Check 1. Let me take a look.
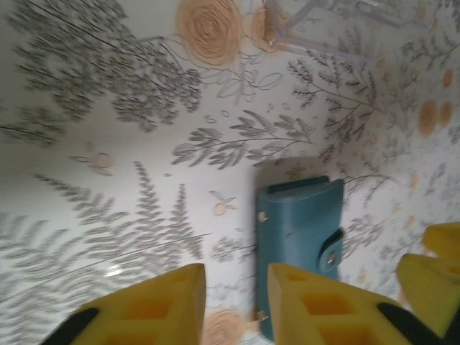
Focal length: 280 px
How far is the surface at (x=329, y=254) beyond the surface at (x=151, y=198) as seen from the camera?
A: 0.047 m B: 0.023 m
A
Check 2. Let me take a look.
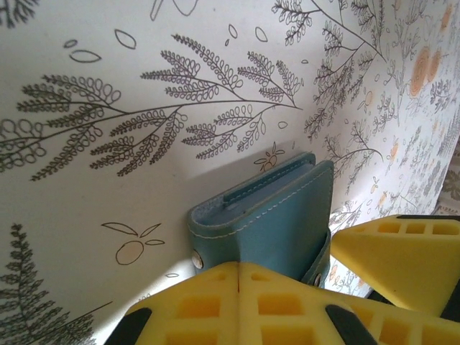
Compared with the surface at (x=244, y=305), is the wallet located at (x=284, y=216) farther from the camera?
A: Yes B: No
A
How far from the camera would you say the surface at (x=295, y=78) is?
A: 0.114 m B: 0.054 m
A
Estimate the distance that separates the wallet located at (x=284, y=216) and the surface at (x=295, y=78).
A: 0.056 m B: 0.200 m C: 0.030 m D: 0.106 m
A
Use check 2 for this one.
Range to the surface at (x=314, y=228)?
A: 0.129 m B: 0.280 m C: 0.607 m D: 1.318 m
A
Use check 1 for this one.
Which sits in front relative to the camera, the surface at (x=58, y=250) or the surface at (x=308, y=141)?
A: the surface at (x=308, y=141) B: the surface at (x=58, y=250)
B
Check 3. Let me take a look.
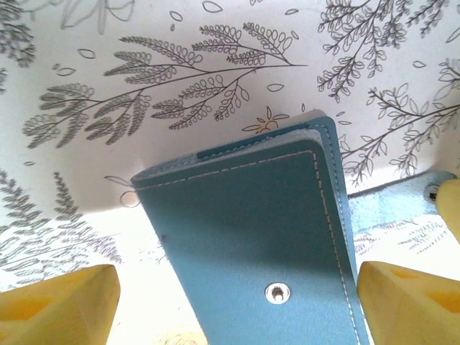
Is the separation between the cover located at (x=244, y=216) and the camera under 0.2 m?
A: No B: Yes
B
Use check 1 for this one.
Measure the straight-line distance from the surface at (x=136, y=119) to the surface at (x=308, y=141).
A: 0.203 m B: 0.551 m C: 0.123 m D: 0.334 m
C
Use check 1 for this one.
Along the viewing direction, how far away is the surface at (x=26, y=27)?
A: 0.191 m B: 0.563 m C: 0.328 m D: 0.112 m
D
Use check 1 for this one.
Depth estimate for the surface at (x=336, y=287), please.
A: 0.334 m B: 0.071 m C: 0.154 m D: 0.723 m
B
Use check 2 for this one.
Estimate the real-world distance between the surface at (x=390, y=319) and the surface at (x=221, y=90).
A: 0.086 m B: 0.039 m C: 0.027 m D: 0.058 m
A
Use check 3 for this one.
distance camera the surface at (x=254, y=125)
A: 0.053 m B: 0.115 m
B
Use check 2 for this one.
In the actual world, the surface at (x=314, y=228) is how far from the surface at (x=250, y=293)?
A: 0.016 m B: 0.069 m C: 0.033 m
B
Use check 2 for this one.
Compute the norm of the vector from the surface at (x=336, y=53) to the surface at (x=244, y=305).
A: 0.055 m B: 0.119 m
B
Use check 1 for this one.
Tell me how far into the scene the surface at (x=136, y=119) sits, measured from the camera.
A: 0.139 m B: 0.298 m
A
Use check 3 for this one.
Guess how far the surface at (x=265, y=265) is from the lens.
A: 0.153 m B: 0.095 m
B
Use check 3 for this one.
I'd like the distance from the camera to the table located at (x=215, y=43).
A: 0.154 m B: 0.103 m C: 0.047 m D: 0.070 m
B
